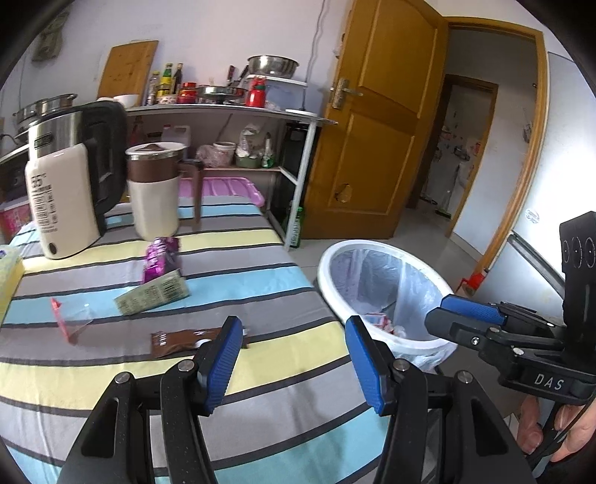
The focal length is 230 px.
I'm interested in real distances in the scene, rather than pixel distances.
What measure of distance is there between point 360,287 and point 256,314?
0.280 m

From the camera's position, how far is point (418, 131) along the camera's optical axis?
1.187 metres

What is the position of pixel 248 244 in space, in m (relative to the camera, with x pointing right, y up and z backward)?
(-0.071, 0.024, -0.341)

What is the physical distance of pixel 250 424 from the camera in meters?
0.140

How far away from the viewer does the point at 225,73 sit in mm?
913

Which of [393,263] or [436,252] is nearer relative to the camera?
[393,263]

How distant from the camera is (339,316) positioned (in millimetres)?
264

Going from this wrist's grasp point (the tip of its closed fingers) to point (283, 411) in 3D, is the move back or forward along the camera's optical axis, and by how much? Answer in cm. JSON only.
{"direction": "forward", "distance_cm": 2.5}

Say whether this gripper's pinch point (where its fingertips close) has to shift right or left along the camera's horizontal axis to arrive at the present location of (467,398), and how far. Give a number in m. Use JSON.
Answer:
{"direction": "right", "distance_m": 0.058}

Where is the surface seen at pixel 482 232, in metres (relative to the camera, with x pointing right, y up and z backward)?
(1.999, 0.302, -1.828)

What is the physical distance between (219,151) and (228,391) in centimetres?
116.4

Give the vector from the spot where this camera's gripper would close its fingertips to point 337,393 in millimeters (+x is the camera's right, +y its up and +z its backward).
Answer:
(38, -84, -46)

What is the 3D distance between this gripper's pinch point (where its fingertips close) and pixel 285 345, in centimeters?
9.5

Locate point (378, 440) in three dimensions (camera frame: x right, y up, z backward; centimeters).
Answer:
(7.1, -15.3, -14.0)

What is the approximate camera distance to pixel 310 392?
0.573 ft

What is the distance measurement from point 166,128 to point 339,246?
109.4cm

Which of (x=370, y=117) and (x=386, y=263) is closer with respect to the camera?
(x=386, y=263)

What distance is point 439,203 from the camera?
9.916ft

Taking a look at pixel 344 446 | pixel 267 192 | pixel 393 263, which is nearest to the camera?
pixel 344 446

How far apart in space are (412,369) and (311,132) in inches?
40.57

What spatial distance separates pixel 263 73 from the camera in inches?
33.09

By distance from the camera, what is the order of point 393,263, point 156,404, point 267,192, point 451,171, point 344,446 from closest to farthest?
1. point 156,404
2. point 344,446
3. point 393,263
4. point 267,192
5. point 451,171

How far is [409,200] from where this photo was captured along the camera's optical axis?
8.708 ft

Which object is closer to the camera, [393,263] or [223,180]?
[393,263]

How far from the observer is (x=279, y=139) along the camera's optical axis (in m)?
1.256

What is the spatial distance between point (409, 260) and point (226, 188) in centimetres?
90.3

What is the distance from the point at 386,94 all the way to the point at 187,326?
4.644ft
